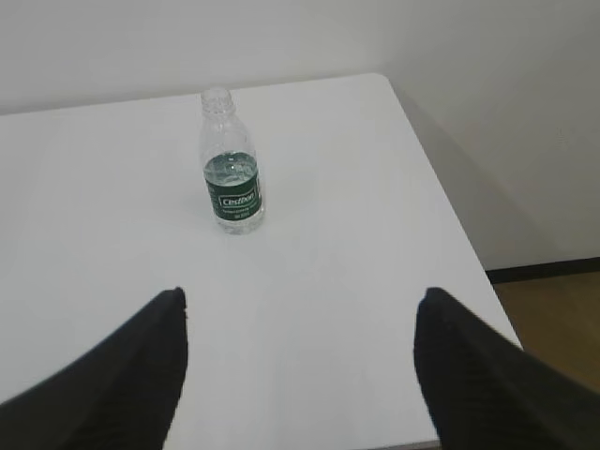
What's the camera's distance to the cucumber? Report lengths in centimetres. No cucumber in this image
